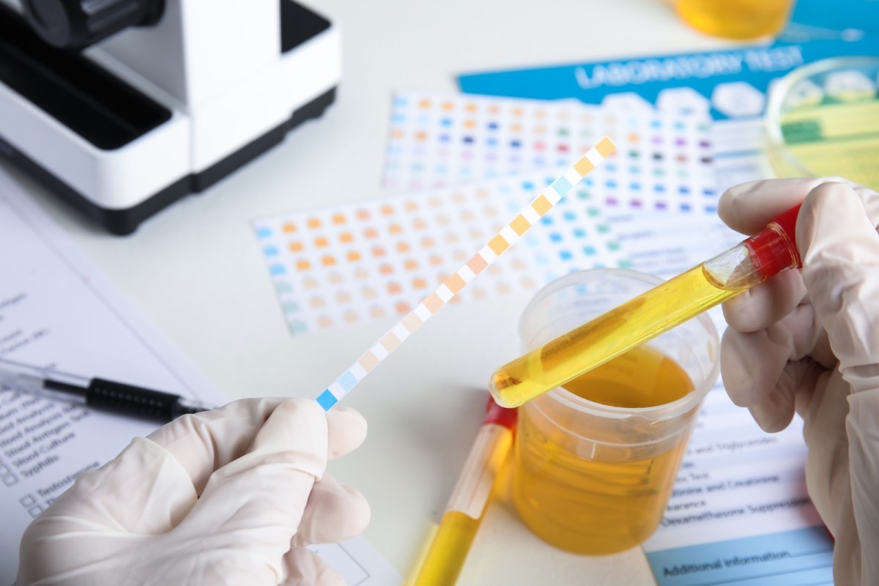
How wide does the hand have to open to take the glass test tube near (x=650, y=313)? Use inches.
0.4 in.
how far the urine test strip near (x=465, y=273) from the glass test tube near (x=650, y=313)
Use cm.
4.8 cm.
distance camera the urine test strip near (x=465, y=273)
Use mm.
377 mm.
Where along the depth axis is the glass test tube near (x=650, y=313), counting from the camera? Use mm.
374 mm.
